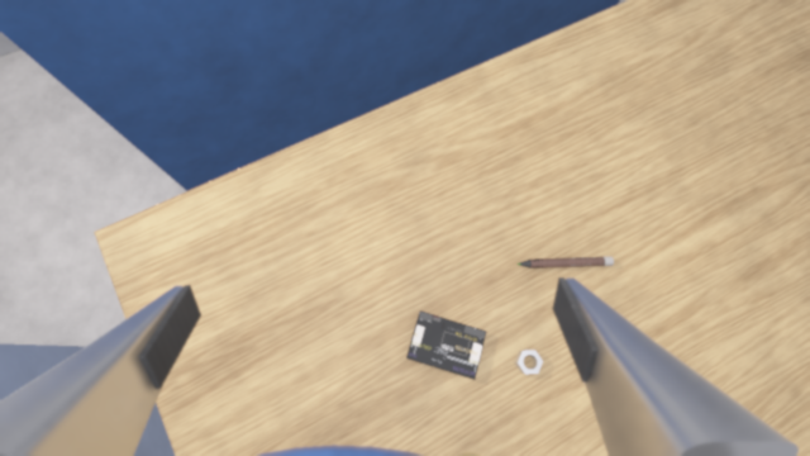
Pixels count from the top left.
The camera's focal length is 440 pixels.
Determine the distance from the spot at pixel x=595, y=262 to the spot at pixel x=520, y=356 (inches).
4.5
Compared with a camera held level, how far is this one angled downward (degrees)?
74
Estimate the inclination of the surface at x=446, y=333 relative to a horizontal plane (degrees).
0
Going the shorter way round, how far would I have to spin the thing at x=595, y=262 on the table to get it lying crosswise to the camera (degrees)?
3
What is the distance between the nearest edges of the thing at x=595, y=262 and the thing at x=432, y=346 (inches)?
2.7
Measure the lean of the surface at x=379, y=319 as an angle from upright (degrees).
90
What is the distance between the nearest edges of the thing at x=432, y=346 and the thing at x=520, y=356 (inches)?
1.3
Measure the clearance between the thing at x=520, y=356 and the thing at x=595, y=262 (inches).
2.8
